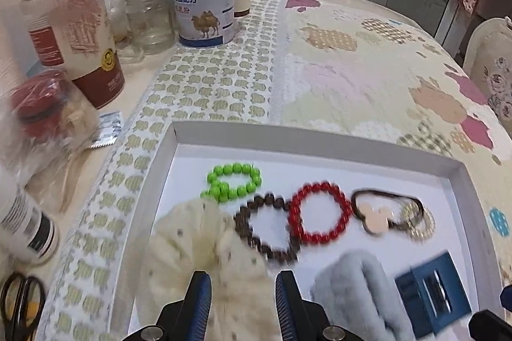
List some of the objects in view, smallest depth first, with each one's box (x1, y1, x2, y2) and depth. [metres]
blue jewelry box: [395, 252, 471, 339], 0.192 m
dark brown bead bracelet: [234, 192, 301, 264], 0.212 m
red bead bracelet: [288, 181, 352, 245], 0.232 m
green bead bracelet: [201, 162, 262, 203], 0.256 m

